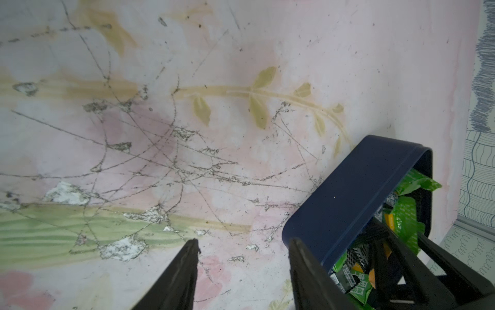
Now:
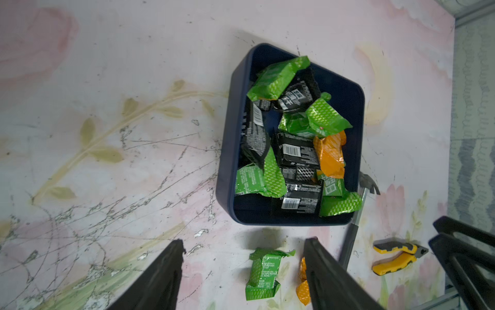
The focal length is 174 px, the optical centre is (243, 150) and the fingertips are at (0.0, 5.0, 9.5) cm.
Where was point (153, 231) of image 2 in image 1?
[226, 215]
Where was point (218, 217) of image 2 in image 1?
[272, 243]
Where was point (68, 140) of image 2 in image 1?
[247, 69]
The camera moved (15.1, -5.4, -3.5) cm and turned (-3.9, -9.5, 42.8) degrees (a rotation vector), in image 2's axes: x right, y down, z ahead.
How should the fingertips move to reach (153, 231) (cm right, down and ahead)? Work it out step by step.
Same point in image 1: (226, 215)
Lens distortion: small
With the camera's turn undone = (226, 215) rotated by (3.9, 9.5, -42.8) degrees = (297, 188)
Shift in x = 297 - 153 = 144 px
Pixels from centre = 297 - 243 = 54 px
Depth = (focal length * move right - pixels from centre * move ahead) / shift = (174 * 15.1 - 54 * (-3.5)) / 144 = (2627.4 - (-189)) / 144 = 2816.4 / 144 = 19.6 cm
Right of the camera: about -10.2 cm
Down from the camera: about 8.6 cm
From the fingertips = (right, down, depth) - fingertips = (-10.2, 8.6, 19.6) - (0.0, 5.0, 9.5) = (-10.2, 3.6, 10.1) cm
Between the fingers? no
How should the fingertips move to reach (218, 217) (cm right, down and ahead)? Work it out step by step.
Same point in image 1: (272, 243)
Lens distortion: small
With the camera's turn undone = (272, 243) rotated by (3.9, 9.5, -42.8) degrees = (354, 179)
Shift in x = 354 - 218 = 136 px
Pixels from centre = 354 - 243 = 111 px
Depth = (focal length * move right - pixels from centre * move ahead) / shift = (174 * 15.1 - 111 * (-3.5)) / 136 = (2627.4 - (-388.5)) / 136 = 3015.9 / 136 = 22.2 cm
Right of the camera: about -3.2 cm
Down from the camera: about 7.9 cm
From the fingertips = (right, down, depth) - fingertips = (-3.2, 7.9, 22.2) - (0.0, 5.0, 9.5) = (-3.2, 2.9, 12.7) cm
Between the fingers? no
